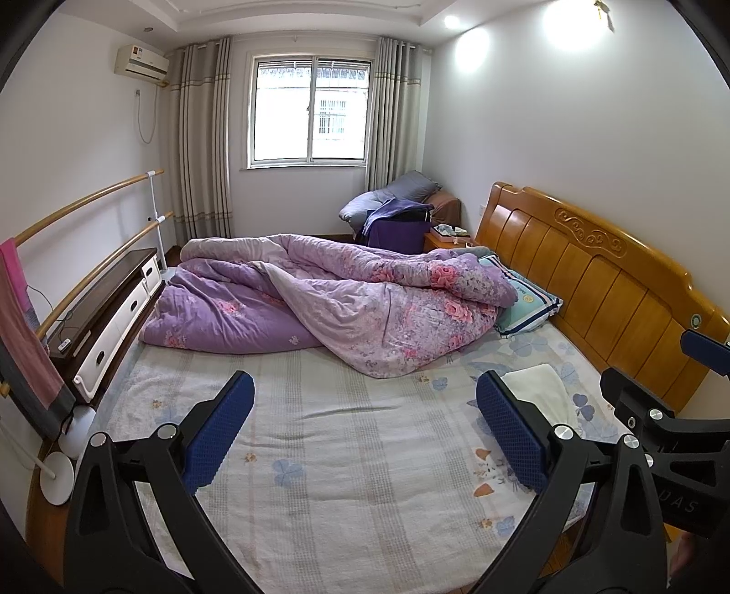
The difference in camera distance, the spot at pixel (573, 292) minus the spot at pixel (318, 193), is -209 centimeters.
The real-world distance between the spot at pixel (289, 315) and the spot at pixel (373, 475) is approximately 70 centimeters.
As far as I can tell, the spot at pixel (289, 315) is 111 centimeters from the camera.
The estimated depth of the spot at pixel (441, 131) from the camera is 265 centimeters.
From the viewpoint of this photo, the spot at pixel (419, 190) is 267 centimeters away.
